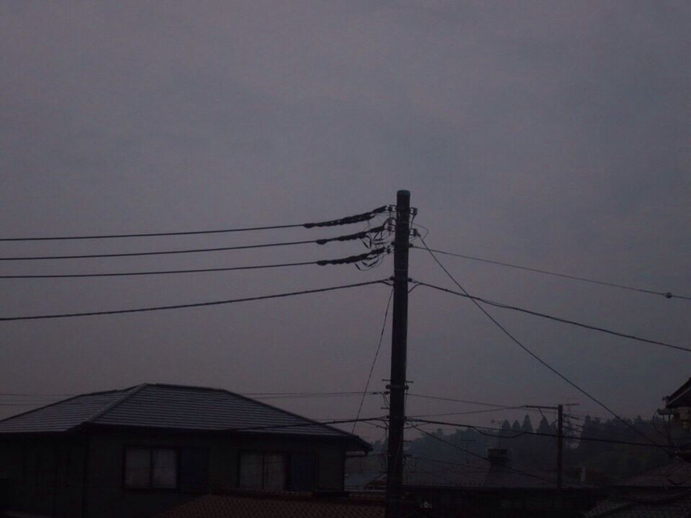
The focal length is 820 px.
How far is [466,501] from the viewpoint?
48.5m

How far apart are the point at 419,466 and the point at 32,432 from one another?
3858 cm

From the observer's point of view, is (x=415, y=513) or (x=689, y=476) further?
(x=689, y=476)

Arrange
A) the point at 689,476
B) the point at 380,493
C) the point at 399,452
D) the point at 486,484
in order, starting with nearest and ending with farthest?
the point at 399,452 → the point at 380,493 → the point at 689,476 → the point at 486,484

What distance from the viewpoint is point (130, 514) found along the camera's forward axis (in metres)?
25.5

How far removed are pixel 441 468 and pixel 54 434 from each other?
125ft

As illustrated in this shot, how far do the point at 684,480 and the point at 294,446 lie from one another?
15.0m

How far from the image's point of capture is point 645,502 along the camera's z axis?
1088 inches

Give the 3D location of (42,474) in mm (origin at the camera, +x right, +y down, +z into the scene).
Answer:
(-10251, 7302, 27688)

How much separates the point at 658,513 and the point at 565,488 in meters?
23.3

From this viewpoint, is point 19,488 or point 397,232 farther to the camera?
point 19,488

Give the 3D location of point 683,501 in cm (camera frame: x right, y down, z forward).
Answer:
(1118, 801, 2705)

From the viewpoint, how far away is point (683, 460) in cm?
2373

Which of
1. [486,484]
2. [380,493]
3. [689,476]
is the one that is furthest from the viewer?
[486,484]

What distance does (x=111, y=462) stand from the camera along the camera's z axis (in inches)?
1001

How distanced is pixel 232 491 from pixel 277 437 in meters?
5.47

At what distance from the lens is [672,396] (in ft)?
75.0

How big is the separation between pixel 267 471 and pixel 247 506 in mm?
7400

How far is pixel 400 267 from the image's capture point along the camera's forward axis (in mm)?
16234

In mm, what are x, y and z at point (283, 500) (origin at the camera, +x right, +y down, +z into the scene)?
(-1588, 6157, 20844)

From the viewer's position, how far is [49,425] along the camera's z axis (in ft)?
91.6

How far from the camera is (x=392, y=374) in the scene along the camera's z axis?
15.8 m

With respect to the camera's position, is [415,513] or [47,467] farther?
[47,467]
